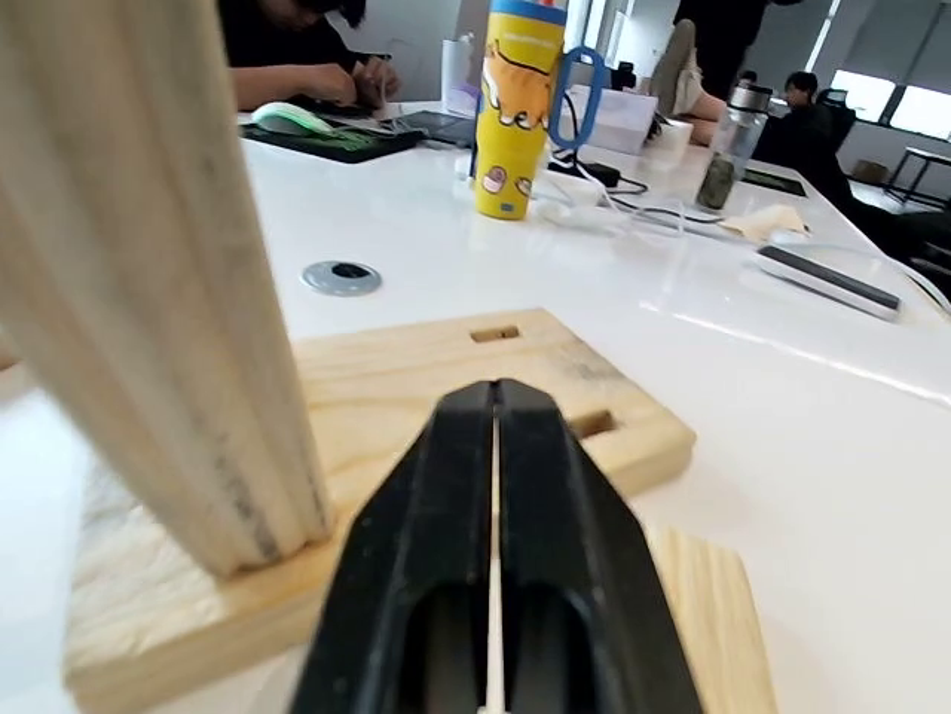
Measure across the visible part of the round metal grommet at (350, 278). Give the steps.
Real size ~ 5.7 cm
Edge pixels: (302, 278), (381, 278)
Apparent size = 381 - 302 = 79 px
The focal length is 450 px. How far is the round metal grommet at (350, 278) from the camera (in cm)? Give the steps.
Distance = focal length * real size / apparent size = 450 * 5.7 / 79 = 32.5 cm
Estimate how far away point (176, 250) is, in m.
0.070
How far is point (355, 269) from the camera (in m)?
0.358
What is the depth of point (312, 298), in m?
0.316
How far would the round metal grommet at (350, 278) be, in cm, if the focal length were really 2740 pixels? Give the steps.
Distance = focal length * real size / apparent size = 2740 * 5.7 / 79 = 197.7 cm
